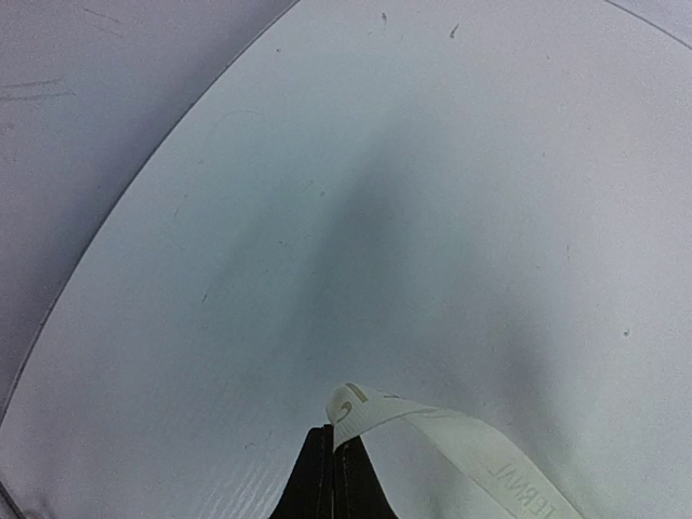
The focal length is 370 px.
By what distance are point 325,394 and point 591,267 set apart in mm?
168

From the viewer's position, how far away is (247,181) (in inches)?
9.00

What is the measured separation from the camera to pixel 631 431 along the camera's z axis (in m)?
0.144

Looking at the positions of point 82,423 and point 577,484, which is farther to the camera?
point 82,423

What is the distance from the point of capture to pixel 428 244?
0.655 feet

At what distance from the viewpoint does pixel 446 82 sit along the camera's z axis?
0.790ft

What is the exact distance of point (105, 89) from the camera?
0.678 feet

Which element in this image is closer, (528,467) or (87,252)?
(528,467)

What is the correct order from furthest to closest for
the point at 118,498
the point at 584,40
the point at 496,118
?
the point at 584,40, the point at 496,118, the point at 118,498

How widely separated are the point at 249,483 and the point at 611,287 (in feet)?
0.762

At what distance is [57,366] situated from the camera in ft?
0.654

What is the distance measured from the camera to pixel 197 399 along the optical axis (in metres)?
0.184

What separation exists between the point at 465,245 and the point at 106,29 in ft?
0.882

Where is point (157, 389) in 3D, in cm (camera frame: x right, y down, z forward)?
(-10.5, 8.0, 18.8)

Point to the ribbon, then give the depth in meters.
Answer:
(466, 449), 0.157 meters

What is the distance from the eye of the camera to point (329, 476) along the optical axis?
0.073 meters

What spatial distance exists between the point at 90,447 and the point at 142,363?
74 millimetres

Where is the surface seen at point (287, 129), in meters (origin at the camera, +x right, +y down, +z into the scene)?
(-0.034, -0.084, 0.240)
